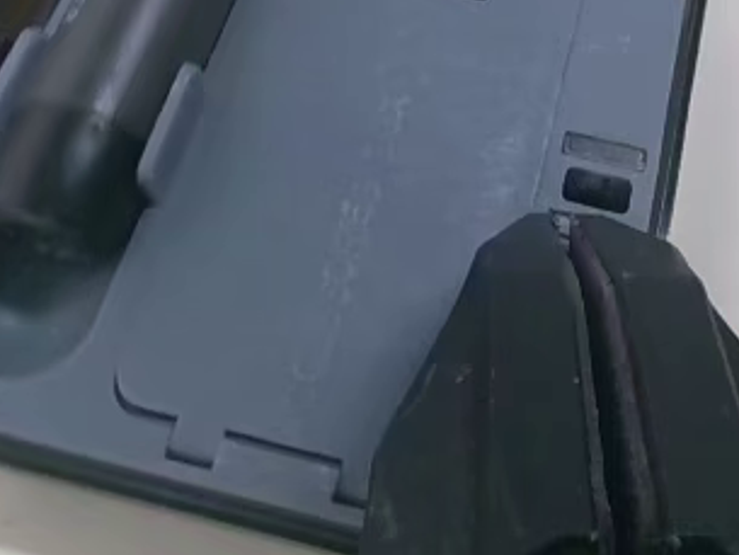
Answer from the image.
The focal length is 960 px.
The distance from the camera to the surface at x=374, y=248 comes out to 10 centimeters.
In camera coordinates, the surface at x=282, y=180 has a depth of 11 centimeters.
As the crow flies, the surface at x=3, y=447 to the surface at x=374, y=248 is 4 centimeters.
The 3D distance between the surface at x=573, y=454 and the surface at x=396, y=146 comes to 6 centimeters.
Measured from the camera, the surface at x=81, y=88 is 10 centimeters away.
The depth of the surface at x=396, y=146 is 11 centimeters.
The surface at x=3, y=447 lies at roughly 10 centimeters from the camera.
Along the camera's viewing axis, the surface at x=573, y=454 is 6 centimeters out.
